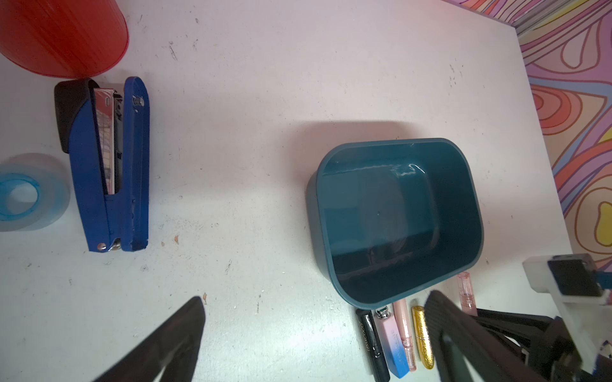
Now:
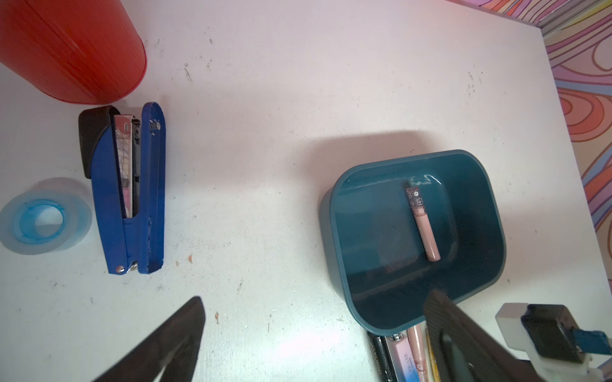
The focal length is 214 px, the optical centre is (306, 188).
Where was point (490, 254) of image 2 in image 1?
[469, 235]
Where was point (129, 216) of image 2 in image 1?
[111, 192]
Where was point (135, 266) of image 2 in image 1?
[117, 246]
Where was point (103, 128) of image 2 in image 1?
[82, 101]
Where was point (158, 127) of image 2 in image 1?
[141, 103]
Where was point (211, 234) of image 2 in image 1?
[198, 214]
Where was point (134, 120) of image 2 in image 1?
[115, 95]
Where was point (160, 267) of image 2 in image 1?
[144, 247]
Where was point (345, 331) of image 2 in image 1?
[333, 311]
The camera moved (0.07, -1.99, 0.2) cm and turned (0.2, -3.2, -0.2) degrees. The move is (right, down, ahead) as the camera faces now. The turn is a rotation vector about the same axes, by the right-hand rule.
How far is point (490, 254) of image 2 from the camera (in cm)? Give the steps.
Same point in image 1: (469, 235)
Lens distortion: small
Corrected for the turn = (469, 235) rotated by (-0.2, 3.2, 0.2) degrees = (489, 239)
Shift in y = 239 - 254 = -15 px
Pixels from centre = 239 - 188 = 51 px
Depth = (focal length * move down - pixels from centre * move ahead) / shift = (214 * (-1.99) - 51 * 0.2) / (-15) = (-425.86 - 10.2) / (-15) = -436.06 / (-15) = 29.1 cm
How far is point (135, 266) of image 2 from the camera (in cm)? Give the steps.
Same point in image 1: (117, 246)
Lens distortion: small
Corrected for the turn = (117, 246) rotated by (-0.2, 3.2, 0.2) degrees = (137, 244)
Shift in y = 244 - 266 = -22 px
Pixels from centre = 244 - 188 = 56 px
Depth = (focal length * move down - pixels from centre * move ahead) / shift = (214 * (-1.99) - 56 * 0.2) / (-22) = (-425.86 - 11.2) / (-22) = -437.06 / (-22) = 19.9 cm
